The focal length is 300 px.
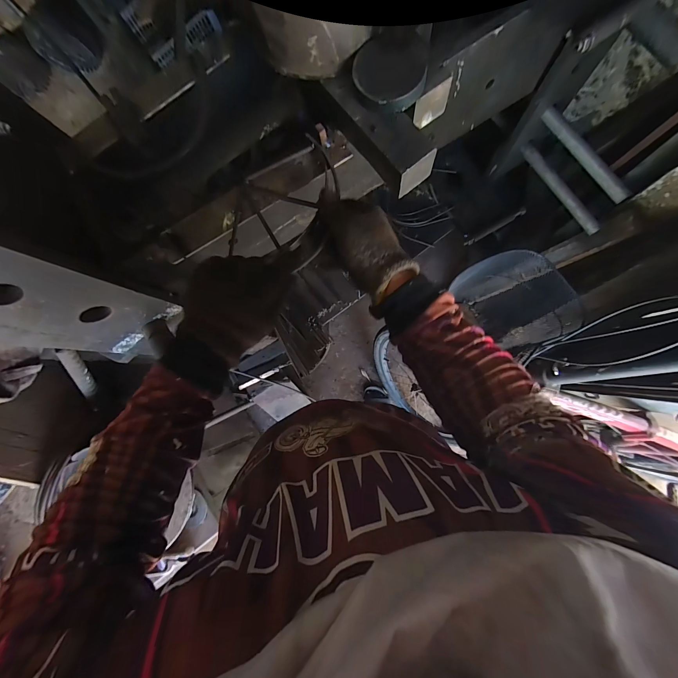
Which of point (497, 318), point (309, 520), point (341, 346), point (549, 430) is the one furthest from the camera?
point (341, 346)

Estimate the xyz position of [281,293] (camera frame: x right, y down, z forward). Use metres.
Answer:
(-0.067, -0.053, 0.355)

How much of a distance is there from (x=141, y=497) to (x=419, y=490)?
0.244 meters

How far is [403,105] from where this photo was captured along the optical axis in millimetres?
339

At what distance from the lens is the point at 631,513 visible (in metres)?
0.174

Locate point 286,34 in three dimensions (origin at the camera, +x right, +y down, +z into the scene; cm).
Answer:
(-5.5, -31.7, 31.8)

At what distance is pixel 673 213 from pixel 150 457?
1.060 meters

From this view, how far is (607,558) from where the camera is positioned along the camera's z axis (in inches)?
4.44

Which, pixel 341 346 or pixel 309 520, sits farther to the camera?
pixel 341 346

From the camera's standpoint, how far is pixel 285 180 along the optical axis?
1.298 ft

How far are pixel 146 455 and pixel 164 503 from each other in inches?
2.12

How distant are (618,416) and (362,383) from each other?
2.644ft

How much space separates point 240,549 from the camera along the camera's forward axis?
0.689 ft

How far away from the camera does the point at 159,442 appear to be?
0.290 meters

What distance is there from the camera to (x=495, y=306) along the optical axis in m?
1.092

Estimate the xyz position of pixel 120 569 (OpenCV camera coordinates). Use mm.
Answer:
(-173, 182, 241)

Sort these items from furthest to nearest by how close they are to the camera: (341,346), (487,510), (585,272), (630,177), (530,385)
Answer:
(341,346) > (585,272) > (630,177) > (530,385) > (487,510)

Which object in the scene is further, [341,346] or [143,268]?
[341,346]

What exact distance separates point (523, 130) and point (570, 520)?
29.03 inches

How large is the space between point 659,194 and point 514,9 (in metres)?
0.564

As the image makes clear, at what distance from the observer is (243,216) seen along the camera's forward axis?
1.307 ft

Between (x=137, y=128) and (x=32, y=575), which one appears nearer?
(x=32, y=575)

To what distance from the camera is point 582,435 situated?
0.840ft
